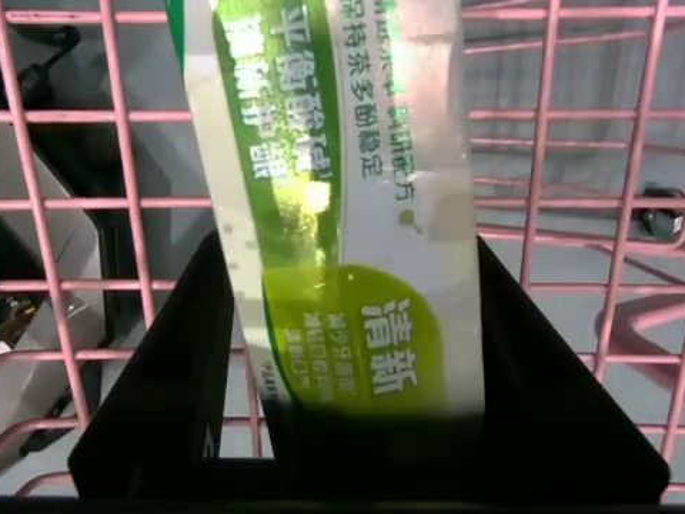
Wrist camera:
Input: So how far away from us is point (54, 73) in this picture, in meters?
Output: 0.630 meters
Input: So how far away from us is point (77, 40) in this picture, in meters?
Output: 0.619 meters
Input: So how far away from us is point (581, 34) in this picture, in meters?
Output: 0.646 meters
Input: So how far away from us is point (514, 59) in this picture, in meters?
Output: 0.651 meters
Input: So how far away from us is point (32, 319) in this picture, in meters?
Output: 0.545 meters
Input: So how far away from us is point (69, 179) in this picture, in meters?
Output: 0.503 meters
